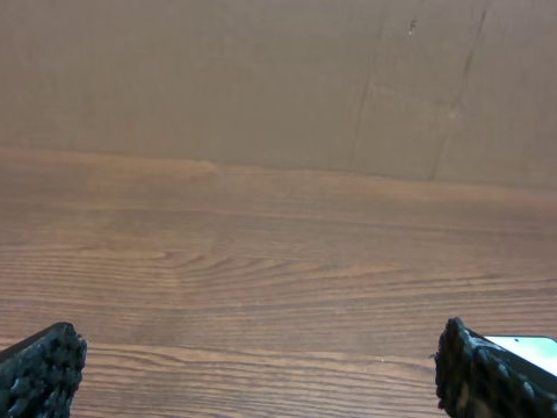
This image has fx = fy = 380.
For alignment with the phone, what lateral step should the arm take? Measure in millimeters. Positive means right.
233
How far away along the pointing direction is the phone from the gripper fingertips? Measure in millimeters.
161
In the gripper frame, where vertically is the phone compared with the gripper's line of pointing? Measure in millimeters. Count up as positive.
-172
